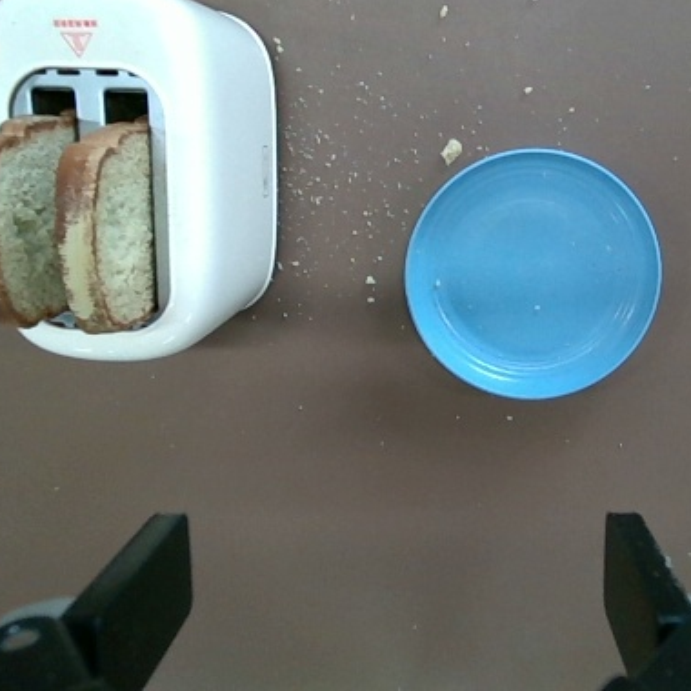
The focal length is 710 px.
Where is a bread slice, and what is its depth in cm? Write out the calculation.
Location: (4, 182)
Edge pixels: (6, 322), (15, 118)
Apparent size = sqrt((15 - 6)^2 + (322 - 118)^2) = 204 px
Actual size ≈ 10.4 cm
Distance from the camera = focal length * actual size / apparent size = 710 * 10.4 / 204 = 36.2 cm
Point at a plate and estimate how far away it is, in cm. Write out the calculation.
Location: (533, 255)
Edge pixels: (406, 274), (660, 274)
Apparent size = 660 - 406 = 254 px
Actual size ≈ 19.6 cm
Distance from the camera = focal length * actual size / apparent size = 710 * 19.6 / 254 = 54.8 cm
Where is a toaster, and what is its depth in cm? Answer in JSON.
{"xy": [100, 46], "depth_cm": 38.4}
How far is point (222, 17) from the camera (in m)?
0.47
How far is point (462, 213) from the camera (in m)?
0.55
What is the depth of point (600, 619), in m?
0.62
